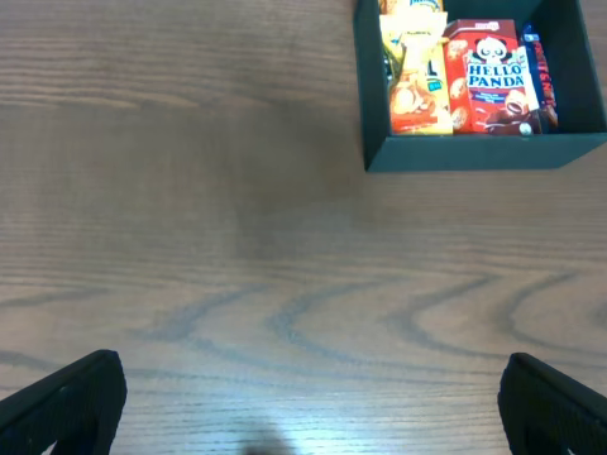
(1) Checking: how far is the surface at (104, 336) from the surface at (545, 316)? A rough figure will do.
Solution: roughly 40 cm
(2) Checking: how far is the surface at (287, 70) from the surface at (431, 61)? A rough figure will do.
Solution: roughly 14 cm
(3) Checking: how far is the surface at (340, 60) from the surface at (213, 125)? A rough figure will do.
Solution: roughly 15 cm
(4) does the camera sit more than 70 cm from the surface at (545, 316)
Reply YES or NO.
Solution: NO
